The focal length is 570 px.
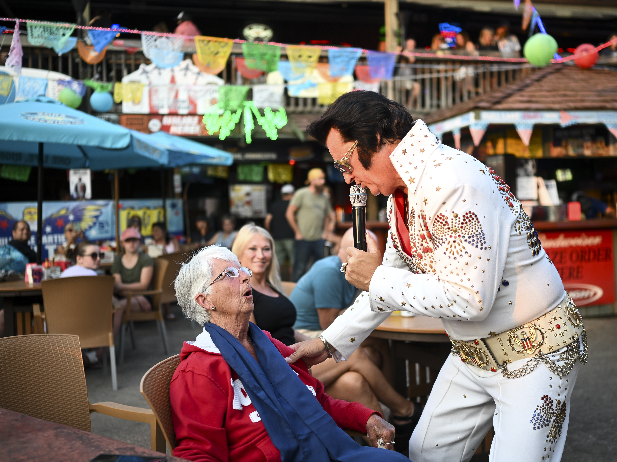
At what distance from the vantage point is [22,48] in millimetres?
8819

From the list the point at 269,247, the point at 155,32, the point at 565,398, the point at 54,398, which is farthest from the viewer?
the point at 155,32

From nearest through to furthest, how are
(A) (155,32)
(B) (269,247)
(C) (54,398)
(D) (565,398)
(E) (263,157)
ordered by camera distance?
(D) (565,398) → (C) (54,398) → (B) (269,247) → (A) (155,32) → (E) (263,157)

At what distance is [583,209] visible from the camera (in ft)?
26.8

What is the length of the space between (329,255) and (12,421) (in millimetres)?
4626

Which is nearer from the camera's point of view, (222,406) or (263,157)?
(222,406)

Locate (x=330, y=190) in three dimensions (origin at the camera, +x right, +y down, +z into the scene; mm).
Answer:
(490, -901, 12507)

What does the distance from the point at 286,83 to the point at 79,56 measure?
357 cm

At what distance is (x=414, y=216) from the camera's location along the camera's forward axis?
1.65 metres

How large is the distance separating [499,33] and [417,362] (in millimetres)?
10090

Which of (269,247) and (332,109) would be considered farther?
(269,247)

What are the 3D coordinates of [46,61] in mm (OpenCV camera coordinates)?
(-4666, -3029, 10293)

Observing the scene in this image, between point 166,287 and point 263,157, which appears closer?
point 166,287

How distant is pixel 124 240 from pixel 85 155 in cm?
201

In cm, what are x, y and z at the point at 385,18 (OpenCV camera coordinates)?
(163, -451, 1202)

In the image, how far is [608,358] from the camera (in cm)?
514

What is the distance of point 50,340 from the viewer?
7.15ft

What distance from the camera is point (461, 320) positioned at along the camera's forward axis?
162 cm

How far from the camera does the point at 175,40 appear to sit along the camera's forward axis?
754 centimetres

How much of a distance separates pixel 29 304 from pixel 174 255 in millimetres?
1802

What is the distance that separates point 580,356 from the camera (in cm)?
165

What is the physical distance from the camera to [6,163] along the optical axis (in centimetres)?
829

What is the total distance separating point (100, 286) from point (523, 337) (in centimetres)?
388
